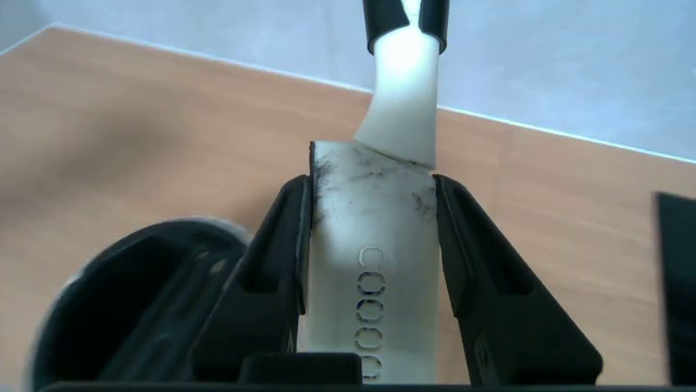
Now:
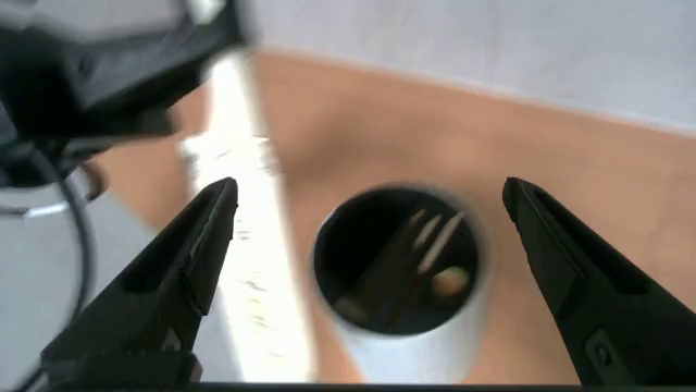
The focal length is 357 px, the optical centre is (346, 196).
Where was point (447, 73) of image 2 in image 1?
[293, 63]
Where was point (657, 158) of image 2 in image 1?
[489, 150]
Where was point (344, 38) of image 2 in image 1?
[173, 19]
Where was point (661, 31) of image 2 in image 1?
[481, 25]
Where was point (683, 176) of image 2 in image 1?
[510, 167]
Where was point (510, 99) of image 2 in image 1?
[359, 92]
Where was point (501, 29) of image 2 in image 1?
[339, 16]
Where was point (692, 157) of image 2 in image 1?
[515, 148]
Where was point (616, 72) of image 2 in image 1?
[449, 65]
